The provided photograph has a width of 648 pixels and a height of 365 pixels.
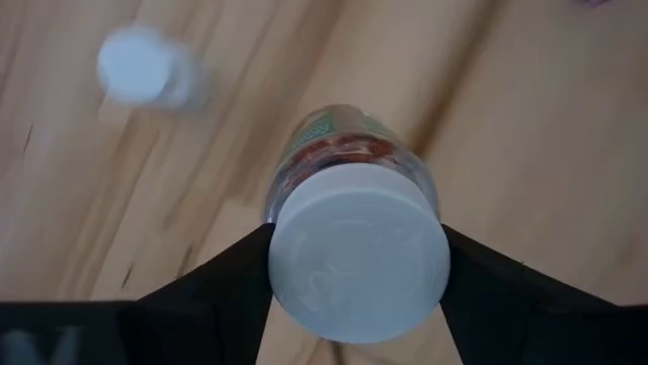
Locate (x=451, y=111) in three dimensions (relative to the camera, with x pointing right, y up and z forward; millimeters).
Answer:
(100, 60, 261)

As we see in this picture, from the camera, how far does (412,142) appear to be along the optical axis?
30.0 cm

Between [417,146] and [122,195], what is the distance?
26.2cm

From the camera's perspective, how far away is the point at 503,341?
0.224 feet

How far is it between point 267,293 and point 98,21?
27.9 cm

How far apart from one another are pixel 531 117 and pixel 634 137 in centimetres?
10.1

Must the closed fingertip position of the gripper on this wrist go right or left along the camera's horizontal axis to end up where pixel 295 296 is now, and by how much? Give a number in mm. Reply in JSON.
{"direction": "left", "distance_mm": 19}

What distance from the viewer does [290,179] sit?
0.108 m

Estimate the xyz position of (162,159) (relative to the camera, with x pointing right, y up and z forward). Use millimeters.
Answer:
(-138, 22, 276)

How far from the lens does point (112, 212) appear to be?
27.7 cm

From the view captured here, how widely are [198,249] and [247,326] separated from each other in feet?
0.779

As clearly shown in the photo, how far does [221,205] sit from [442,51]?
0.239m

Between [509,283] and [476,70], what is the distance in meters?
0.233

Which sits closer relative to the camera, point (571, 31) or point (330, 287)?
point (330, 287)

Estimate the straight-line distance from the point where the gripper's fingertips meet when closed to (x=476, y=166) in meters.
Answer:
0.196

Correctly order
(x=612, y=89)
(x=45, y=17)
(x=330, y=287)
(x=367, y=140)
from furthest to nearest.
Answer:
(x=612, y=89), (x=45, y=17), (x=367, y=140), (x=330, y=287)

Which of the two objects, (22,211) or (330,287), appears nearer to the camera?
(330,287)

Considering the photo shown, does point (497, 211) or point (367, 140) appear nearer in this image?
point (367, 140)

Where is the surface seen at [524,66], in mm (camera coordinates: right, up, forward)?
(158, 95, 259)

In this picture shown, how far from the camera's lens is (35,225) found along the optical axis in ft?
0.888

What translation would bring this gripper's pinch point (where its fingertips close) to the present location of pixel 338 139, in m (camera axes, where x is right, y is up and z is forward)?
(-0.006, 0.036, 0.009)

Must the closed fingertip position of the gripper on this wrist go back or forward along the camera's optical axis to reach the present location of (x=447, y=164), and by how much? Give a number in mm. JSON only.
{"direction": "forward", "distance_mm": 154}

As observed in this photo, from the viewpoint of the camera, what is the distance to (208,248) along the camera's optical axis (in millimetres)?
292

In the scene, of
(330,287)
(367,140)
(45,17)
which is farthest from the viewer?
(45,17)

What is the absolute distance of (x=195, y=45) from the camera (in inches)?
10.45

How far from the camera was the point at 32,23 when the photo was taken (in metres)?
0.248

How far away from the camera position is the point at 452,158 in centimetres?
26.3
